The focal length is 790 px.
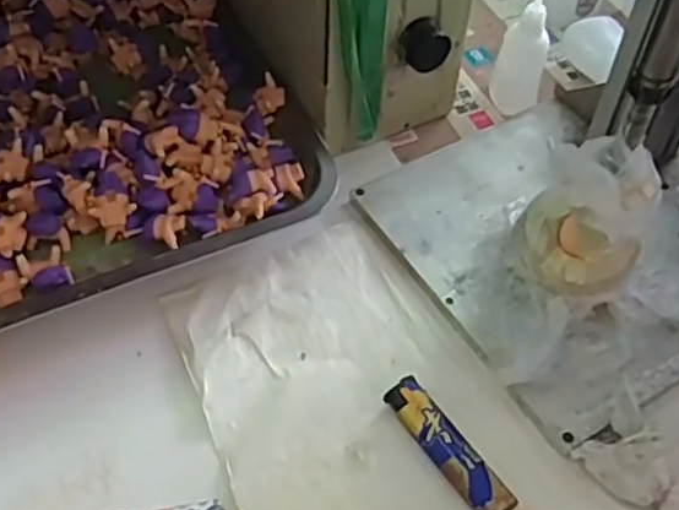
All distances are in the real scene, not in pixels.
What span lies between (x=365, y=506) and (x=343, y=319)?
108 millimetres

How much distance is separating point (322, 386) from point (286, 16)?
280 mm

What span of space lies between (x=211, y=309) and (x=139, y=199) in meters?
0.08

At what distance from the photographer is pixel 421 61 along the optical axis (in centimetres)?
48.5

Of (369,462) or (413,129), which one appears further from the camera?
(413,129)

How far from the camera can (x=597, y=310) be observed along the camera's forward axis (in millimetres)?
444

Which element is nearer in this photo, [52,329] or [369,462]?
[369,462]

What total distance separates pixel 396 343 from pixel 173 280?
0.450 feet

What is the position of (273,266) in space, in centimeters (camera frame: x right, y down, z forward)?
(-4.0, 0.7, 47.6)

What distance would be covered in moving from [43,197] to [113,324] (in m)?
0.09

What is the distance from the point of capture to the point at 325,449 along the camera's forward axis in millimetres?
407

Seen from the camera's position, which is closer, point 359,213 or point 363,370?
point 363,370

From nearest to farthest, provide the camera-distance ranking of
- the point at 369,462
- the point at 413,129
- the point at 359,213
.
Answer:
the point at 369,462, the point at 359,213, the point at 413,129

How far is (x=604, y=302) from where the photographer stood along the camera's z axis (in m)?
0.44

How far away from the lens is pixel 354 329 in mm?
453

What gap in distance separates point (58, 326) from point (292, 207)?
15.5cm

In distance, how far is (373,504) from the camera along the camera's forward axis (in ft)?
1.29

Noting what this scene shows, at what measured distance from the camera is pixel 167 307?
1.513 feet

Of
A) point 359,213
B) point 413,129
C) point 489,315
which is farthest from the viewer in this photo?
point 413,129

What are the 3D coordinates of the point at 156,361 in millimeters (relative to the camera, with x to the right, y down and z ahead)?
(-102, 59, 440)

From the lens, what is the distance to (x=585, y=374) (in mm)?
434

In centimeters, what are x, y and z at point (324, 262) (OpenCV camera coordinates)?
(-0.9, 0.5, 48.0)

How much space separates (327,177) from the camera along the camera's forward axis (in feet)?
1.59
